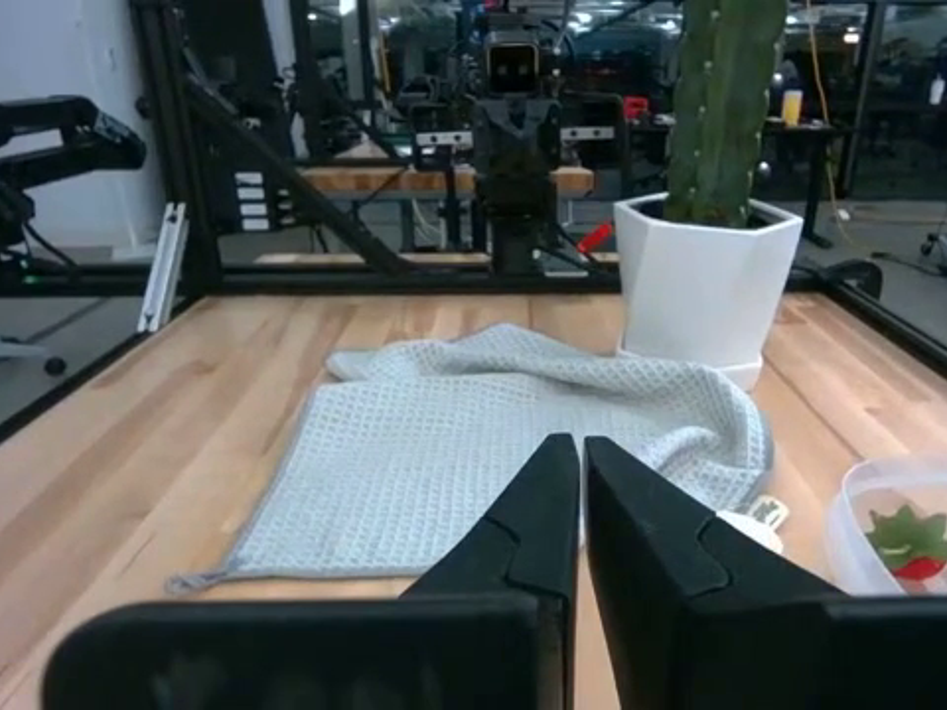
What's the distance from my viewpoint to the red toy strawberry near (916, 551)? (in cm) A rough figure will do. 31 cm
I need to center on the red toy strawberry near (916, 551). Shift left or right? right
To get the red toy strawberry near (916, 551) straight ahead of the gripper, up or down in its camera view? down
